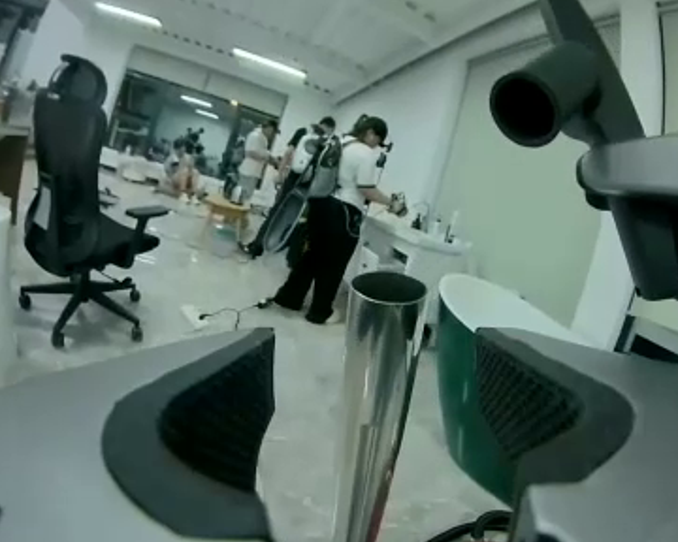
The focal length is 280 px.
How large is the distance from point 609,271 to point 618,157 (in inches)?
58.39

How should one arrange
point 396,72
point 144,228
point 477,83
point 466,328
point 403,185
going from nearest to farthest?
point 466,328 < point 144,228 < point 477,83 < point 403,185 < point 396,72

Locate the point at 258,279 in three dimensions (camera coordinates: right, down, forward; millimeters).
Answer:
(-682, 85, 2484)

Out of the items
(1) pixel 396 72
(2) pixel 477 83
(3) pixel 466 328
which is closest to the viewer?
(3) pixel 466 328

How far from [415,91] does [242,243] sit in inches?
104.91

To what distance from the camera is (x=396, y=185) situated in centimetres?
287.1

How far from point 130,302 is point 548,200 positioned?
8.520 ft

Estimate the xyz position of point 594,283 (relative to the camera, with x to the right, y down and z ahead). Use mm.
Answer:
(1229, 139, 1106)

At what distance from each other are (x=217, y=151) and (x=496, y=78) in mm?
4254

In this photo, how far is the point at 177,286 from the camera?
1.903m

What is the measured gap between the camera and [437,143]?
233.6cm

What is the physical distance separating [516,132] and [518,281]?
193.6cm

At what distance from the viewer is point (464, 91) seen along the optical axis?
2.197 metres

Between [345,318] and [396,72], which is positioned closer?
[345,318]

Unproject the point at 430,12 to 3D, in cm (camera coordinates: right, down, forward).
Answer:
(84.6, -248.7, 192.2)

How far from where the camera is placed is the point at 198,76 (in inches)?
151.28

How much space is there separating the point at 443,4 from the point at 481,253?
2.337m

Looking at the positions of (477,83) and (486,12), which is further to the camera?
(477,83)

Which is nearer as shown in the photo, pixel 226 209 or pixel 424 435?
pixel 424 435

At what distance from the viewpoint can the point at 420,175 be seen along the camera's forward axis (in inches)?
98.84

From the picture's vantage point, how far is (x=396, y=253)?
6.425 feet

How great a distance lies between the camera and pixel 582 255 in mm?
1297

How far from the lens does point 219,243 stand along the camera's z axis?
3034 millimetres
